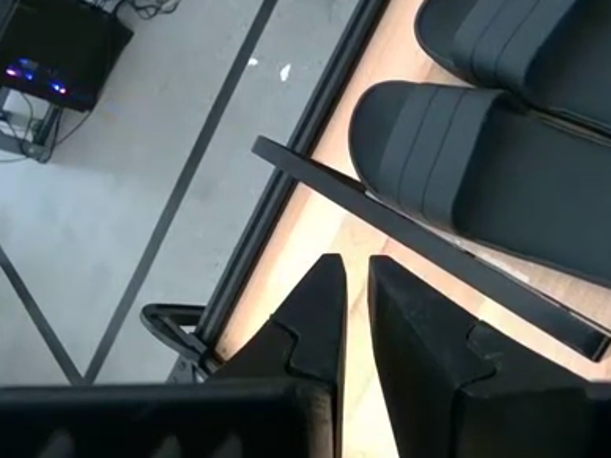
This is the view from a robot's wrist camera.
Is my hand over to the right of the black slide at pixel 545,25? Answer yes or no. No
If the gripper has to get closer to the black slide at pixel 545,25, which way should it move vertically in the image, down or up? Up
